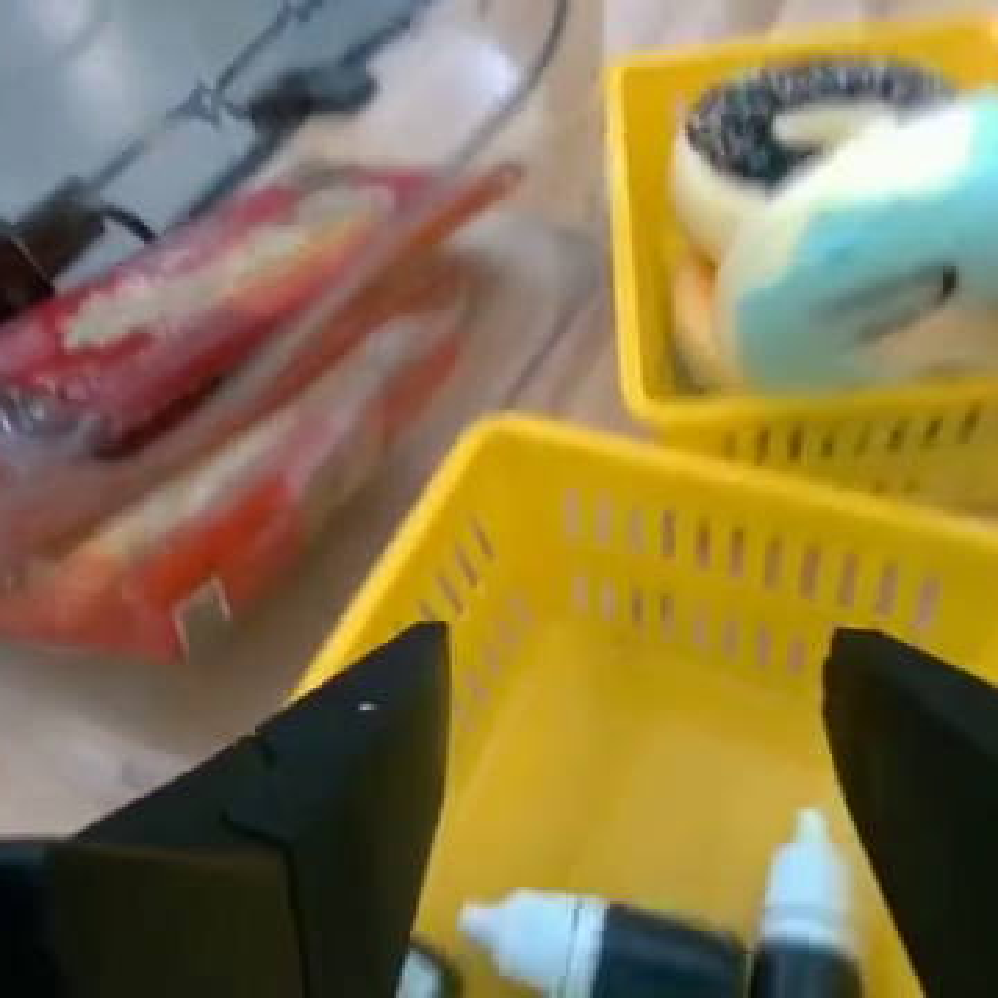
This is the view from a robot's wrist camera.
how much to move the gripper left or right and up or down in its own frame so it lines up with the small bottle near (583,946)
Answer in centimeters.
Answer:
left 0.5 centimeters / down 6.5 centimeters
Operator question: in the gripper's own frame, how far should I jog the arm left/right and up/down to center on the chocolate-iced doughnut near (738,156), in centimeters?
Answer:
right 3.5 centimeters / up 5.9 centimeters
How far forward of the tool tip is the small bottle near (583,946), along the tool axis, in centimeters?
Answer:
1.7 centimeters
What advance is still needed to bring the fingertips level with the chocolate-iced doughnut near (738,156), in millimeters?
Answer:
132 millimeters
